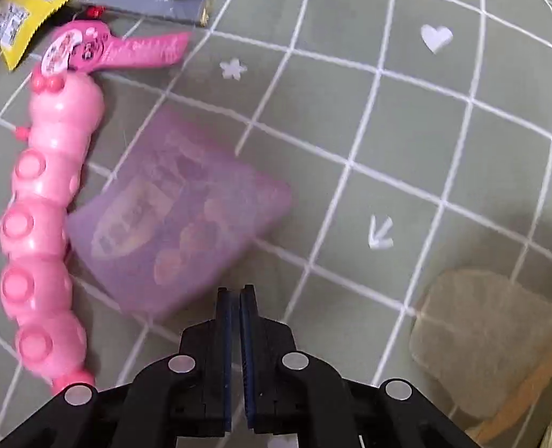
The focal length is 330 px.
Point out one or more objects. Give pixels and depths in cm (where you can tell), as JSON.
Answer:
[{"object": "yellow packet", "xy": [21, 12]}, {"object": "purple packet", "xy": [177, 221], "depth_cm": 13.0}, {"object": "pink caterpillar toy", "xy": [43, 221], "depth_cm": 11.6}, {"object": "grey wrapper", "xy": [150, 6], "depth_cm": 16.1}]

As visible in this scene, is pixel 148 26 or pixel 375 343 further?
pixel 148 26

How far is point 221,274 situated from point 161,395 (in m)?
0.069

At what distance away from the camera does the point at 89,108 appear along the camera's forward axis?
0.128 metres

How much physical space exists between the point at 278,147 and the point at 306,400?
0.114m

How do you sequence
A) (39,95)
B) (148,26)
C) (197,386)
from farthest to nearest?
1. (148,26)
2. (39,95)
3. (197,386)

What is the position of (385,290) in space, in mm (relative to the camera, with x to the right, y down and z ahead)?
(49, 29, 141)

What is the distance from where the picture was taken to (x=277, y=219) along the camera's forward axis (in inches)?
5.27

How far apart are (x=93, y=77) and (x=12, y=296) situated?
0.127 meters

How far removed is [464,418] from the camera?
110 mm

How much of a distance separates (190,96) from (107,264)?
92 mm

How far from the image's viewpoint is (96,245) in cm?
12.5

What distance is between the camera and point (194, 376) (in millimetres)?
73

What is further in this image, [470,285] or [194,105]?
[194,105]

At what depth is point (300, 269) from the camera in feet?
0.458

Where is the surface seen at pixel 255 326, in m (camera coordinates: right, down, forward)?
(-0.006, 0.031, 0.096)

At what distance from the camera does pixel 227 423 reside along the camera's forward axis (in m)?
0.066

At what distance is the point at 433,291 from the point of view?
0.453 feet
